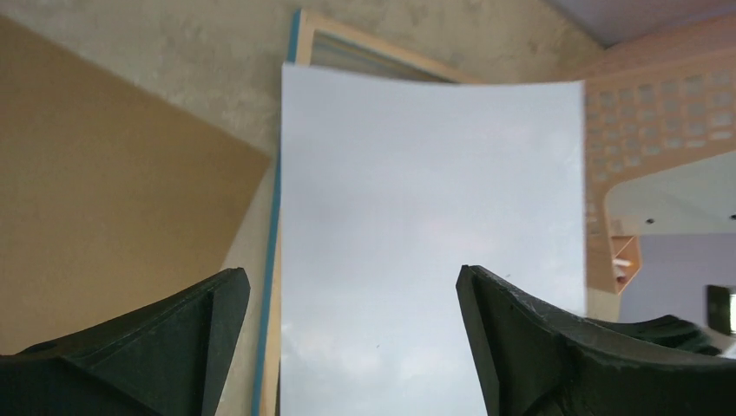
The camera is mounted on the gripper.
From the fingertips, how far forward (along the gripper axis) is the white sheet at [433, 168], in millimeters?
Still 195 millimeters.
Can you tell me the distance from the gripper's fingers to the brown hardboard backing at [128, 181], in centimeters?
About 22.3 centimeters from the brown hardboard backing at [128, 181].
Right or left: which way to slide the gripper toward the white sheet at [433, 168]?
That's right.
